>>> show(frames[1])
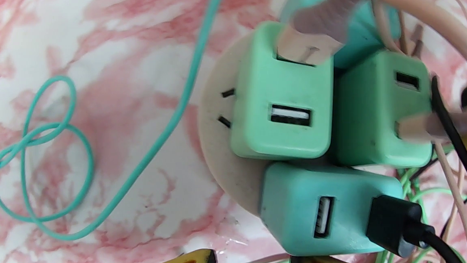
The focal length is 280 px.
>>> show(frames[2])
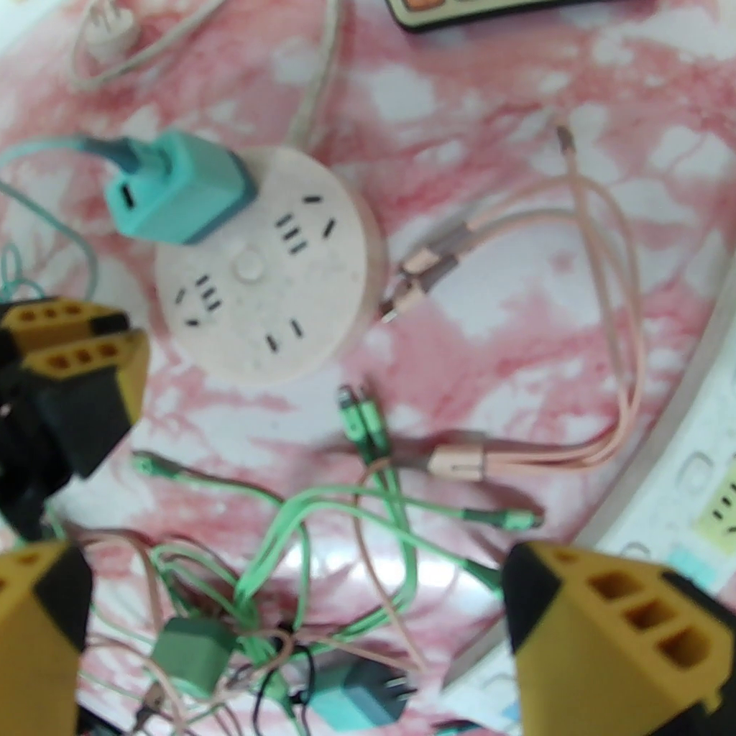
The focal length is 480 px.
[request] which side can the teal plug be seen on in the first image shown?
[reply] right
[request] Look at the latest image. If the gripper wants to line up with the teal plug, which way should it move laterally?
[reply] left
